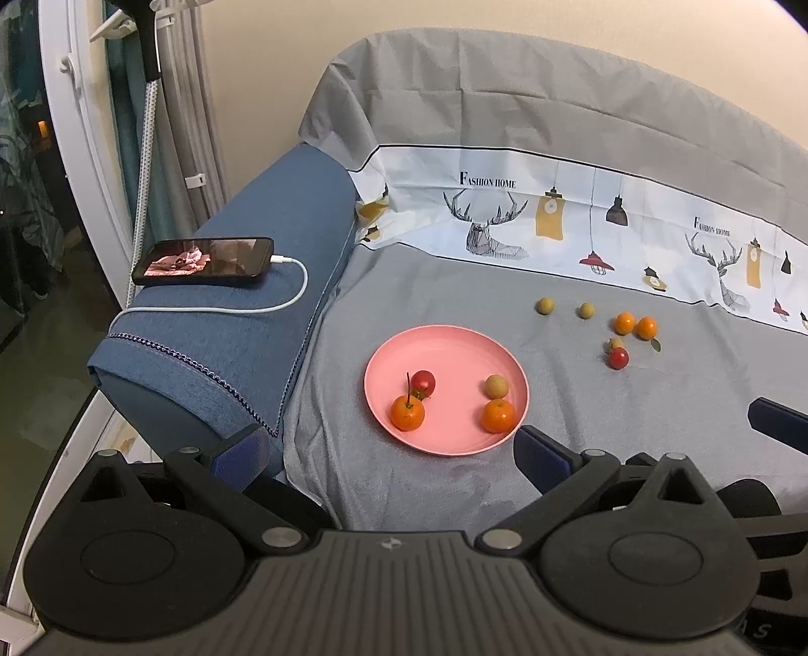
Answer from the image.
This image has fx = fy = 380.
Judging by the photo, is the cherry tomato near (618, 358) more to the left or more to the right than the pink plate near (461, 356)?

Right.

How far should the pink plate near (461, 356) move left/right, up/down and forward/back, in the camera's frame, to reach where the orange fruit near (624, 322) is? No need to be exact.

29 cm right, then 5 cm up, then 4 cm forward.

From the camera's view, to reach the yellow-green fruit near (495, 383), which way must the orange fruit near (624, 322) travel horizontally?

Left.

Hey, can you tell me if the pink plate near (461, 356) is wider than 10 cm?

Yes.

